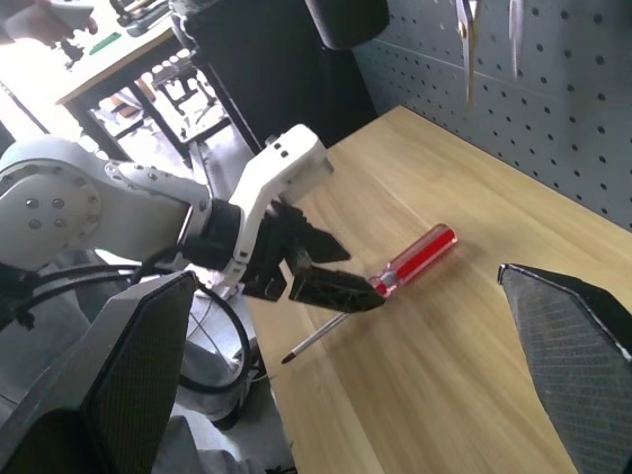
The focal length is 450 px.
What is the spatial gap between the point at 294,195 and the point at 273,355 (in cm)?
16.9

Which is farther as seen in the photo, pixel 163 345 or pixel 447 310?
pixel 447 310

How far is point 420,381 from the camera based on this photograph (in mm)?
308

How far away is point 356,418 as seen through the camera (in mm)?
310

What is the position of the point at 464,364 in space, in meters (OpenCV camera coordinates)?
(0.102, 0.088, 0.303)

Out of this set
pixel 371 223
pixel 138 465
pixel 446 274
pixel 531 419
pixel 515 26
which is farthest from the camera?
pixel 371 223

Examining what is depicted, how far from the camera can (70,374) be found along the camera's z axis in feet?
0.205

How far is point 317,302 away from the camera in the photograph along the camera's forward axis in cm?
30.4

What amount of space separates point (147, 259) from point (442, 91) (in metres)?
0.361

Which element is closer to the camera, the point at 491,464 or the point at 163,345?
the point at 163,345

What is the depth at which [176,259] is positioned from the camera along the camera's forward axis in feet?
0.900

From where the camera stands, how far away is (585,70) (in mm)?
276

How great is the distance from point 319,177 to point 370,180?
244 mm

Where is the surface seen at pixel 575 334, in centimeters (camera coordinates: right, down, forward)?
(4.5, 1.7, 7.6)

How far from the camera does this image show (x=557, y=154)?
0.351 m

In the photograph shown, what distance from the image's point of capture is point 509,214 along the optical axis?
15.16 inches

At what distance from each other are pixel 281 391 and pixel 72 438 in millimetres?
314

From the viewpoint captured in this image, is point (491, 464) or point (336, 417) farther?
point (336, 417)

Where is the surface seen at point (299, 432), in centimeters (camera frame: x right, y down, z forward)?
(-1.3, 14.5, 32.2)

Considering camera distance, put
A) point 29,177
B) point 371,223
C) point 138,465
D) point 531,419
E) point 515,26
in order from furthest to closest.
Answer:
point 371,223, point 515,26, point 531,419, point 29,177, point 138,465

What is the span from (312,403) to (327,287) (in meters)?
0.100

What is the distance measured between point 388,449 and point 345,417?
0.134ft

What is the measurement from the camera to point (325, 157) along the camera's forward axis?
0.912 ft
